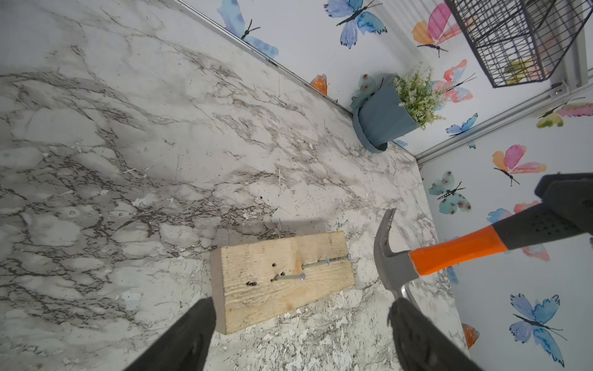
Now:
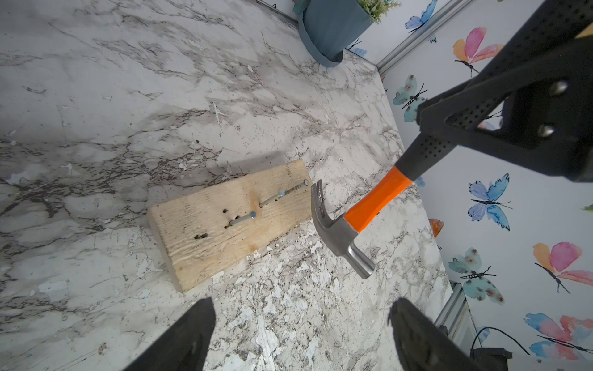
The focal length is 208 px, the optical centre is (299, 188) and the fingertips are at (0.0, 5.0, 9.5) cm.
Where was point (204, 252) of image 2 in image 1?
[250, 300]
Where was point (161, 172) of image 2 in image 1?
[229, 217]
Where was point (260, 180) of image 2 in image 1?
[306, 243]
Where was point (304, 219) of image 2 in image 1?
[337, 289]
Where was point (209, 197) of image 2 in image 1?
[264, 249]
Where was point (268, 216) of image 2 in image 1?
[307, 279]
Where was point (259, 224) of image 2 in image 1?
[299, 285]
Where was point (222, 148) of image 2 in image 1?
[278, 206]
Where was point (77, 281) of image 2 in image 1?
[148, 297]
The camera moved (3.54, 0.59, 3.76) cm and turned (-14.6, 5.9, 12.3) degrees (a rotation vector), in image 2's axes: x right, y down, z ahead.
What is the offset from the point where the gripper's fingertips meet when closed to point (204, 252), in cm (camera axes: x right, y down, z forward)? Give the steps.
Match in image 1: (250, 300)
Lens distortion: small
With the camera's turn undone = (250, 300) rotated by (14.6, -5.9, -12.3) degrees = (251, 250)
Shift in x = 251 - 204 = 47 px
Pixels from centre = 251 - 299 = -48 px
Depth = (focal length * move right - pixels from centre * move ahead) / shift = (208 * 3.54 - (-48) * 3.76) / 47 = (736.32 - (-180.48)) / 47 = 916.8 / 47 = 19.5 cm
Right of the camera: about -8.9 cm
Down from the camera: about 5.6 cm
Offset = (right, down, depth) - fingertips = (-8.9, 5.6, 19.5) - (0.0, 5.0, 9.5) = (-8.9, 0.6, 10.0) cm
Between the fingers? no
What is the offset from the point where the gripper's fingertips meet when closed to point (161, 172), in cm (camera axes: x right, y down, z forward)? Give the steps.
Match in image 1: (229, 217)
Lens distortion: small
With the camera's turn undone = (229, 217) rotated by (14.6, -5.9, -12.3) degrees = (208, 181)
Shift in x = 208 - 161 = 47 px
Pixels from centre = 208 - 299 = -91 px
Depth = (focal length * move right - pixels from centre * move ahead) / shift = (208 * 3.54 - (-91) * 3.76) / 47 = (736.32 - (-342.16)) / 47 = 1078.48 / 47 = 22.9 cm
Right of the camera = (x - centre x) * depth / focal length = (161 - 299) * 22.9 / 208 = -15.2 cm
Down from the camera = (y - centre y) * depth / focal length = (172 - 188) * 22.9 / 208 = -1.8 cm
Offset = (right, down, depth) - fingertips = (-15.2, -1.8, 22.9) - (0.0, 5.0, 9.5) = (-15.2, -6.8, 13.4) cm
Between the fingers? no
